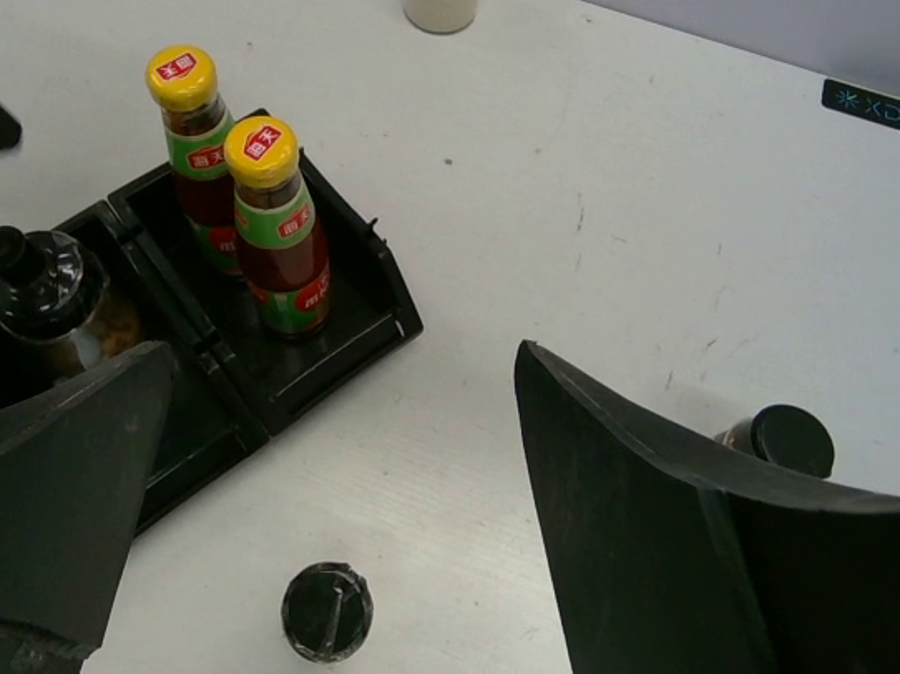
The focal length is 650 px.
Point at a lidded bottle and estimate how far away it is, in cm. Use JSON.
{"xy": [326, 610], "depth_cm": 28.8}
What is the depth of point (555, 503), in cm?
12.0
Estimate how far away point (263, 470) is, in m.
0.417
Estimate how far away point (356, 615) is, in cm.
28.8
